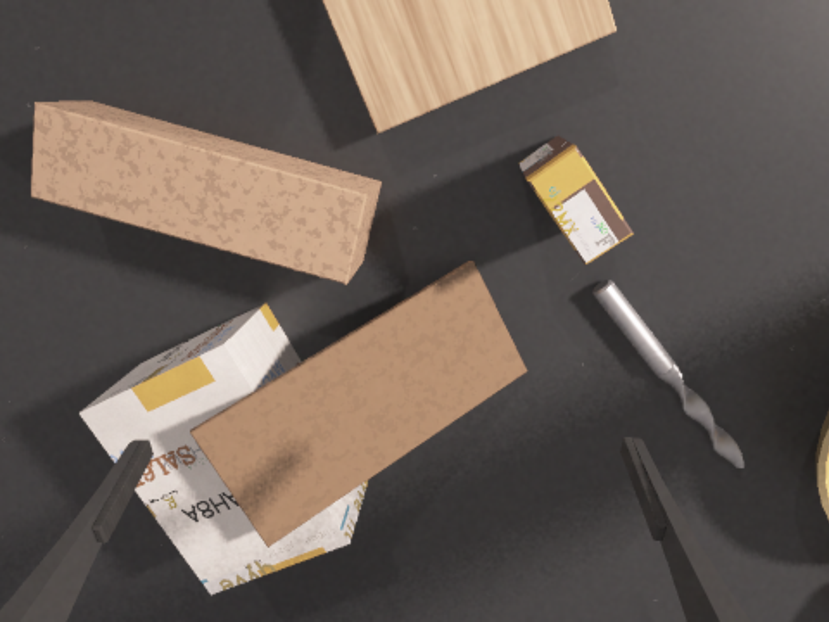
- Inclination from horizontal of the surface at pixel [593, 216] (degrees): 0
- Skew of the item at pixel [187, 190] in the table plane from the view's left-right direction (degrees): 14
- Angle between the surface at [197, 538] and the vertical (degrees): 90
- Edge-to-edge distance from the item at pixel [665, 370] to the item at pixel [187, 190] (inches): 3.7
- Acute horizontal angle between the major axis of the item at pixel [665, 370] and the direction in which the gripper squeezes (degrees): 51
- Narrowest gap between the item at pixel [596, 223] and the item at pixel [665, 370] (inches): 1.0
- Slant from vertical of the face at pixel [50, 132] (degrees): 90
